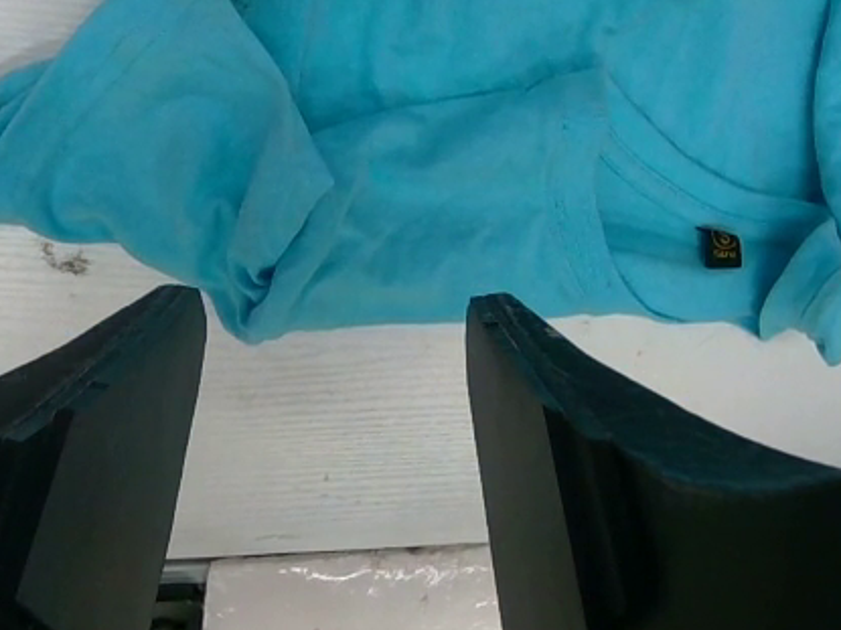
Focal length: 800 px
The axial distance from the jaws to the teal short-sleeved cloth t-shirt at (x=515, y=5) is 0.157 meters.
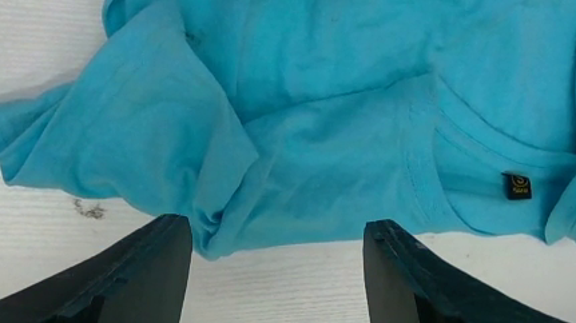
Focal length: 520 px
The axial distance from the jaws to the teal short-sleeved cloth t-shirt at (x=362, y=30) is 0.157 meters.
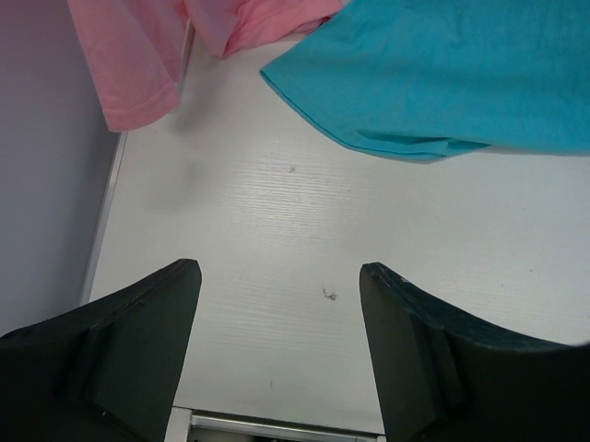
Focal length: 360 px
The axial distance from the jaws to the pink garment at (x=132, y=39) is 0.213 meters.
